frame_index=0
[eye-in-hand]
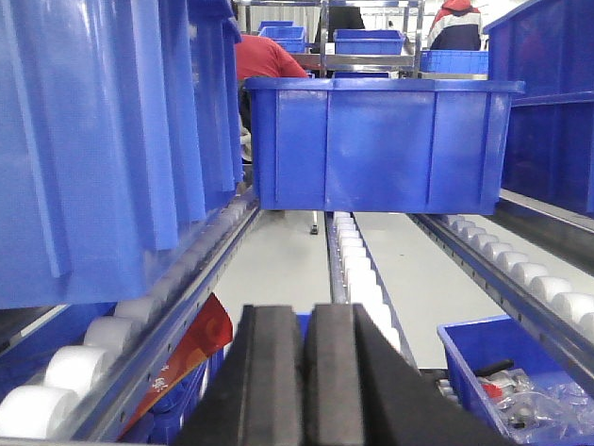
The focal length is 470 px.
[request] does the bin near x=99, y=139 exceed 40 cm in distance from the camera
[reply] Nope.
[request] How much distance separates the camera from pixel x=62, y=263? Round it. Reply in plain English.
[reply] The estimated depth of pixel x=62, y=263 from the camera is 24 cm.
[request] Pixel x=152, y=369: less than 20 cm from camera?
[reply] Nope.
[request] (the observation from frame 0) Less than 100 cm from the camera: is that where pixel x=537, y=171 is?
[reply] Yep.
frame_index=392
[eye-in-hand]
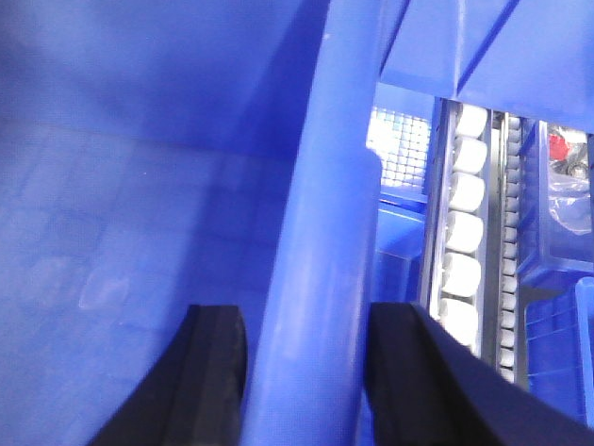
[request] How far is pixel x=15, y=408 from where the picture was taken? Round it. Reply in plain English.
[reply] Looking through the camera, pixel x=15, y=408 is about 25 cm away.
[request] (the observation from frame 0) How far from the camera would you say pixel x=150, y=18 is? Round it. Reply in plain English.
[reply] The estimated depth of pixel x=150, y=18 from the camera is 24 cm.
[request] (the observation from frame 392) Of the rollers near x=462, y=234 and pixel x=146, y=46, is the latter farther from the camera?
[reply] Nope.
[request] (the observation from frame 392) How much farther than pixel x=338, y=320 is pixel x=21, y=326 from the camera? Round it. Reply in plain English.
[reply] The extra depth of pixel x=21, y=326 over pixel x=338, y=320 is 17 cm.
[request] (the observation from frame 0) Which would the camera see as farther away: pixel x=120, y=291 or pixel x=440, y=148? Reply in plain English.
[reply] Between pixel x=440, y=148 and pixel x=120, y=291, the one that lies farther from the camera is pixel x=440, y=148.
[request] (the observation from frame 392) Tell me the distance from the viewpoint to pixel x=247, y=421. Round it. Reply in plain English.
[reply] Pixel x=247, y=421 lies at roughly 9 cm from the camera.
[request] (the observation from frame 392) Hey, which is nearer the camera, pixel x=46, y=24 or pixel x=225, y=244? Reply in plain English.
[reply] Between pixel x=46, y=24 and pixel x=225, y=244, the one more in the foreground is pixel x=46, y=24.
